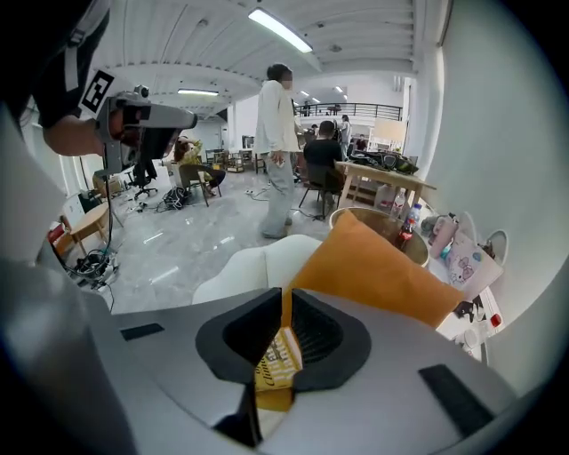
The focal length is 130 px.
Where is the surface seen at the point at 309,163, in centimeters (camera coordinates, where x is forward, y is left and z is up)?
(153.5, -30.1, 71.9)

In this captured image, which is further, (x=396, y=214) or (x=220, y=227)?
(x=220, y=227)

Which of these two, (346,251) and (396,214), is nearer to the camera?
(346,251)

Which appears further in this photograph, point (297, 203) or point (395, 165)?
point (297, 203)

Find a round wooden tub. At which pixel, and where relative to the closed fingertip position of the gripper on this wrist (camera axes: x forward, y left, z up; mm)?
(373, 221), offset (804, -679, 59)

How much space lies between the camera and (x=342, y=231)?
338 mm

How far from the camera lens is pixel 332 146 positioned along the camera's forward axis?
51.08 inches

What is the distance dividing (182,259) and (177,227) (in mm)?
670

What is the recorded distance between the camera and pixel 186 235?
1292mm

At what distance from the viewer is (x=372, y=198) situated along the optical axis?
2181 millimetres

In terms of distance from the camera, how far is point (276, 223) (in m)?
1.28

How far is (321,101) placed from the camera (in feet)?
13.43

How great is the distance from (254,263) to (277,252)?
0.10 m

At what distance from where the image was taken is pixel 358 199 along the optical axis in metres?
2.29

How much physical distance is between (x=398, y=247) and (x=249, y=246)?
1124 mm

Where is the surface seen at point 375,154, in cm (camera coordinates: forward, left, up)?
(104.1, -84.8, 64.0)

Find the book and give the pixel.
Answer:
(276,360)

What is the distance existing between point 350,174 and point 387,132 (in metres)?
4.25

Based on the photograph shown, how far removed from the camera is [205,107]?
4378 millimetres

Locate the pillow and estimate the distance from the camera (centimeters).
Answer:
[383,275], 24.3 centimeters
